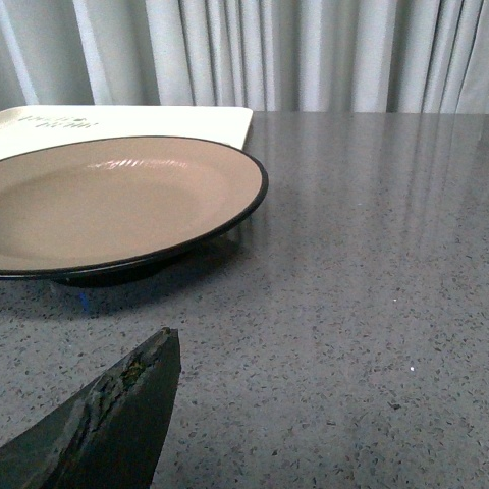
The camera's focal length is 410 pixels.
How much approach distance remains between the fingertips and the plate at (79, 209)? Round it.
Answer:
The plate at (79, 209): 20 centimetres.
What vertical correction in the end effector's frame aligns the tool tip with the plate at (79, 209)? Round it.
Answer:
The gripper should go 5 centimetres down.
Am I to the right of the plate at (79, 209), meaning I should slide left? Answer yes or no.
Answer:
yes
